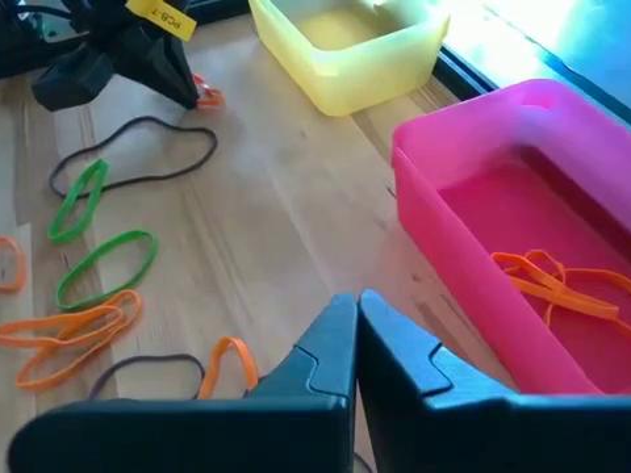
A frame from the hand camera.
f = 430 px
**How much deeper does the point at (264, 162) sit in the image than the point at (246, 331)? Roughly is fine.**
by 8 cm

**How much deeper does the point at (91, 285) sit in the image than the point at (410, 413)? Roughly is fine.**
by 22 cm

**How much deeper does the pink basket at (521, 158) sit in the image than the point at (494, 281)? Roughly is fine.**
by 11 cm

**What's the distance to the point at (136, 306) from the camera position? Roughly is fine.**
The camera is 27 cm from the point at (136, 306).

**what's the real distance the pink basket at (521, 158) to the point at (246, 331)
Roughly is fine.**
Around 23 cm, point to point.

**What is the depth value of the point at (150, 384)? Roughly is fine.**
Approximately 24 cm.

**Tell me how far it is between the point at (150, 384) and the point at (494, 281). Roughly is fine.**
It comes to 19 cm.

